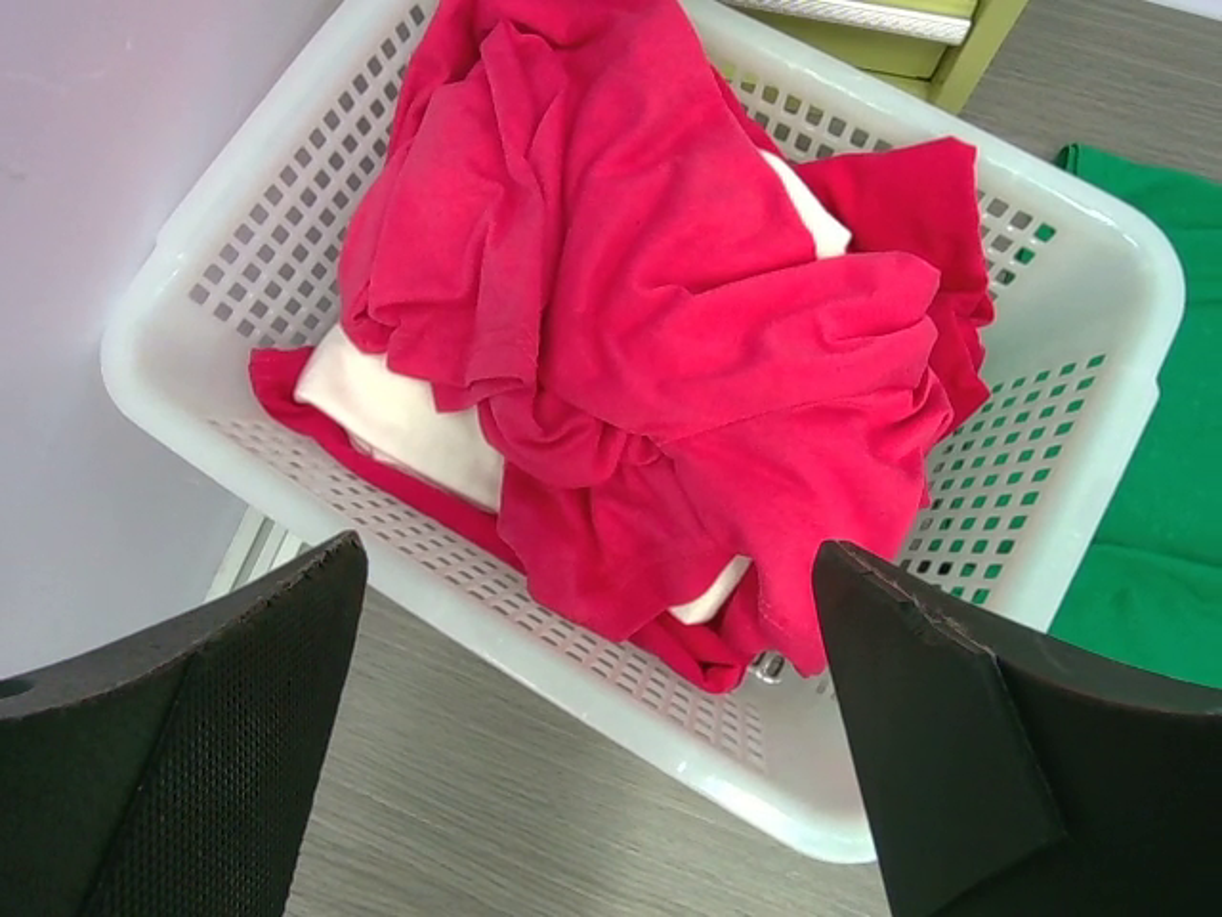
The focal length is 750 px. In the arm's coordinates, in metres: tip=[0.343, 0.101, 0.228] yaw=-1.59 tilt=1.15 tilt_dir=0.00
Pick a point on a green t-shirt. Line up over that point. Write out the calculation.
Green t-shirt: pixel (1142, 602)
Going straight down, the gripper lands at: (614, 614)
Error right in the image ≈ 0.246 m
Error up in the image ≈ 0.008 m
Image right, in the arm's axes = (cos(yaw), sin(yaw)) = (cos(-1.59), sin(-1.59)) = (-0.019, -1.000)
Image up, in the arm's axes = (-sin(yaw), cos(yaw)) = (1.000, -0.019)
Move = error right · image right + error up · image up = 0.246 · (-0.019, -1.000) + 0.008 · (1.000, -0.019) = (0.003, -0.246) m
Target = tip + move = (0.343, 0.101) + (0.003, -0.246) = (0.346, -0.145) m
Length of the move = √(0.003² + (-0.246)²) = 0.246 m
Lined up before the move (within 0.02 m)? 0.246 ≥ 0.02, so no
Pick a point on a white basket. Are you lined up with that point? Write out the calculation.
White basket: pixel (239, 272)
Going straight down, the gripper lands at: (614, 614)
Error right in the image ≈ -0.157 m
Error up in the image ≈ 0.139 m
Image right, in the arm's axes = (cos(yaw), sin(yaw)) = (cos(-1.59), sin(-1.59)) = (-0.019, -1.000)
Image up, in the arm's axes = (-sin(yaw), cos(yaw)) = (1.000, -0.019)
Move = error right · image right + error up · image up = -0.157 · (-0.019, -1.000) + 0.139 · (1.000, -0.019) = (0.142, 0.154) m
Target = tip + move = (0.343, 0.101) + (0.142, 0.154) = (0.485, 0.255) m
Length of the move = √(0.142² + 0.154²) = 0.209 m
Lined up (within 0.02 m)? 0.209 ≥ 0.02, so no
